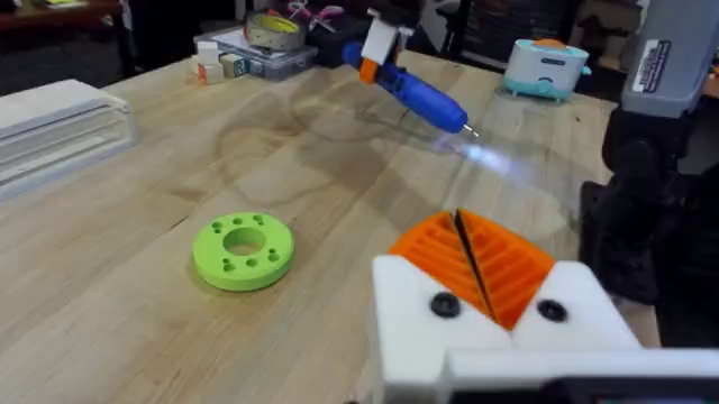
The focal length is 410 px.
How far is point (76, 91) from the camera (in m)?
0.490
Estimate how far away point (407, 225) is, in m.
0.447
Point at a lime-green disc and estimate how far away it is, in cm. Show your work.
Location: (243, 247)
Edges: (193, 251), (292, 251)
Size in pixels = 292 - 193 = 99 px
Real size ≈ 8.5 cm
Depth = focal length × real size / size in pixels = 410 × 8.5 / 99 = 35.2 cm
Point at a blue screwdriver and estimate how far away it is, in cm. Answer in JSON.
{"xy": [420, 97], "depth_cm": 54.4}
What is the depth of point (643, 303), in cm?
39.3
